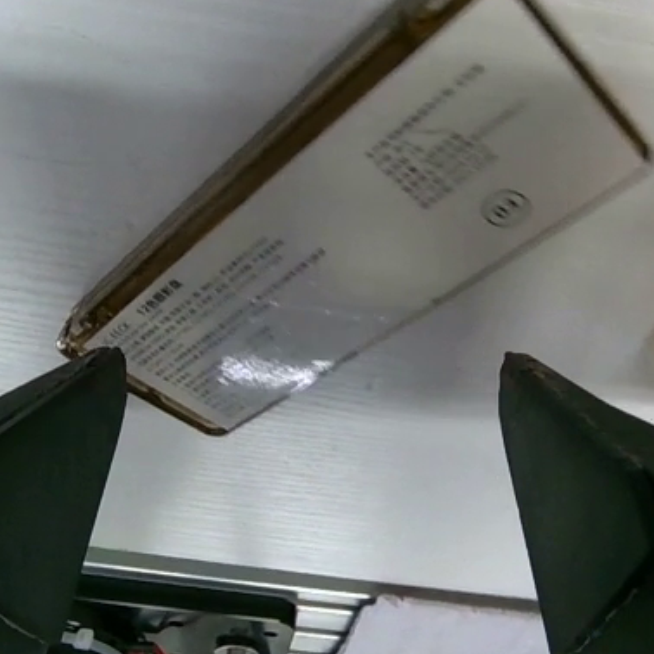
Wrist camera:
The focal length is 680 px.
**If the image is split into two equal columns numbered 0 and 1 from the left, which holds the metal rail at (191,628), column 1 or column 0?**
column 0

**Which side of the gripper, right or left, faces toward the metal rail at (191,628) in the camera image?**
left

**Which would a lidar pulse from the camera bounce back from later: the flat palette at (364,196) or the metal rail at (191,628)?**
the metal rail

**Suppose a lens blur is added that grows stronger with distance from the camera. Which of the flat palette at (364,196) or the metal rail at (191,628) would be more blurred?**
the metal rail

